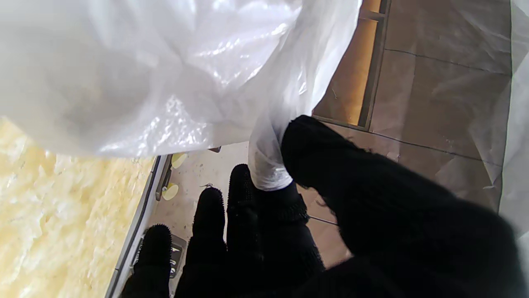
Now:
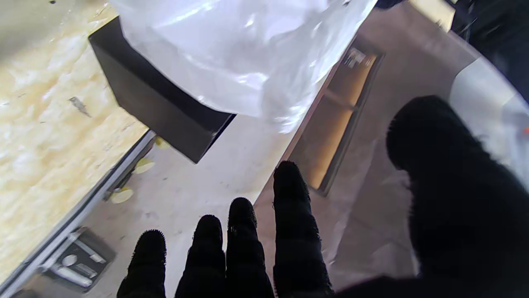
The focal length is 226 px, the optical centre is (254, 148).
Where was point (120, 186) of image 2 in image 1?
[166, 184]
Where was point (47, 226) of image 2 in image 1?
[120, 239]
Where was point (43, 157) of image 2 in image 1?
[80, 197]
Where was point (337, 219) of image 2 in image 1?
[386, 150]
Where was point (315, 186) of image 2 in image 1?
[354, 123]
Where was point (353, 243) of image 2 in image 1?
[411, 170]
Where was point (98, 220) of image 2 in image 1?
[159, 218]
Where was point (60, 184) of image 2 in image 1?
[111, 207]
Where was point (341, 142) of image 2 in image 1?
[372, 63]
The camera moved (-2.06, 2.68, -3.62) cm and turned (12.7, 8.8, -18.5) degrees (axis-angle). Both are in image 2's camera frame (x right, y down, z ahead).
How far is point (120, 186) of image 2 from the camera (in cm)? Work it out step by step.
Match in image 1: (166, 184)
Lens distortion: small
Corrected for the turn = (166, 184) rotated by (-12.7, -8.8, 18.5) degrees = (101, 202)
Disparity in x = 101 - 120 = -19 px
Pixels from centre = 101 - 254 = -153 px
Depth = (focal length * move right - pixels from centre * move ahead) / disparity = (226 * (-2.06) - (-153) * (-3.62)) / (-19) = (-465.56 - 553.86) / (-19) = -1019.42 / (-19) = 53.7 cm
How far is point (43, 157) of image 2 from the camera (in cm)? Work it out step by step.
Match in image 1: (80, 197)
Lens distortion: small
Corrected for the turn = (80, 197) rotated by (-12.7, -8.8, 18.5) degrees = (-12, 186)
Disparity in x = -12 - 43 = -55 px
Pixels from centre = -12 - 254 = -266 px
Depth = (focal length * move right - pixels from centre * move ahead) / disparity = (226 * (-2.06) - (-266) * (-3.62)) / (-55) = (-465.56 - 962.92) / (-55) = -1428.48 / (-55) = 26.0 cm
